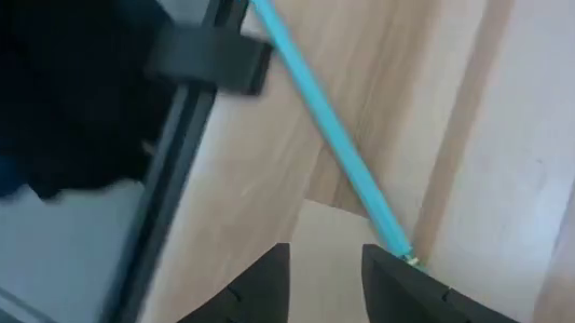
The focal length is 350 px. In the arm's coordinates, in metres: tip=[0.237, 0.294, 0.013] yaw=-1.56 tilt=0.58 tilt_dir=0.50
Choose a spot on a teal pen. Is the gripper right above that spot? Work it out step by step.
Teal pen: at (386, 225)
Spot straight below the gripper: (341, 254)
Error right in the image ≈ 0.017 m
Error up in the image ≈ 0.011 m
Image right, in the arm's axes = (cos(yaw), sin(yaw)) = (cos(-1.56), sin(-1.56)) = (0.011, -1.000)
Image up, in the arm's axes = (-sin(yaw), cos(yaw)) = (1.000, 0.011)
Move = error right × image right + error up × image up = 0.017 × (0.011, -1.000) + 0.011 × (1.000, 0.011) = (0.011, -0.017) m
Target = tip + move = (0.237, 0.294) + (0.011, -0.017) = (0.248, 0.277) m
Length of the move = √(0.011² + (-0.017)²) = 0.02025 m
Lined up (within 0.02 m)? 0.02025 ≥ 0.02, so no
